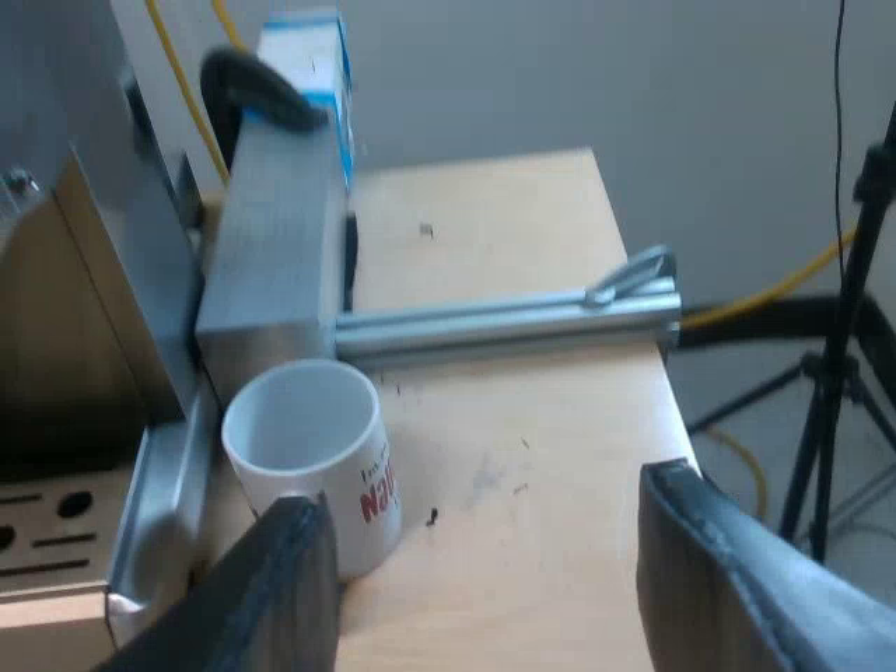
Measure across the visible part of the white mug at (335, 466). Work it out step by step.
Actual span ≈ 7.8 cm
Edges: (243, 490), (391, 452)
Span in the image = √((391 − 243)² + (490 − 452)²) = 153 px
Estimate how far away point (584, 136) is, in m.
1.355
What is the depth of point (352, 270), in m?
0.690
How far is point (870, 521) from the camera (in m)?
1.352
